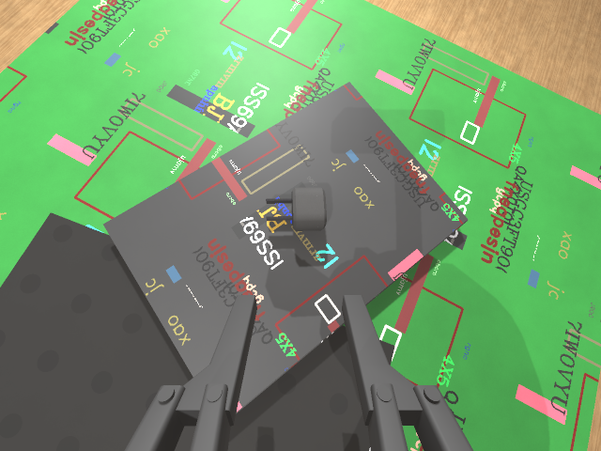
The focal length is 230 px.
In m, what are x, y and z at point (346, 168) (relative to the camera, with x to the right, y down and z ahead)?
(0.038, -0.046, 0.187)

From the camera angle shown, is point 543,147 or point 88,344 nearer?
point 88,344

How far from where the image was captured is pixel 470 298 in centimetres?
18.3

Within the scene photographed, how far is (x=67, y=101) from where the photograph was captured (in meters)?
0.194

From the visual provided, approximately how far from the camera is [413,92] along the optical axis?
22.4 centimetres

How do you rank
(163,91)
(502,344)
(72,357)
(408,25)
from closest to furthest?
(72,357)
(502,344)
(163,91)
(408,25)

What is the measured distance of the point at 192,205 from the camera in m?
0.170

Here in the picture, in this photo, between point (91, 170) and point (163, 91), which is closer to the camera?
point (91, 170)

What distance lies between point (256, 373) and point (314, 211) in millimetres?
111

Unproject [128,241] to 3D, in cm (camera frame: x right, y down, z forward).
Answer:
(-12.0, 1.1, 16.1)

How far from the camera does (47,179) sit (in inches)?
7.03

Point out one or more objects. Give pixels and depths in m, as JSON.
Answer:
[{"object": "book", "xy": [285, 269], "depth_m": 0.165}, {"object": "charger", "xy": [304, 209], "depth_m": 0.152}]

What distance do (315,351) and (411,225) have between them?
0.119 meters

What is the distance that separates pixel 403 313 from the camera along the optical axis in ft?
0.580

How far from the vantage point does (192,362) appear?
148mm

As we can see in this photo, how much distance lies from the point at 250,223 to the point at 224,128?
3.62 inches

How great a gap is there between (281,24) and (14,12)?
70.51 inches

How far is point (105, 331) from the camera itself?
15.9cm
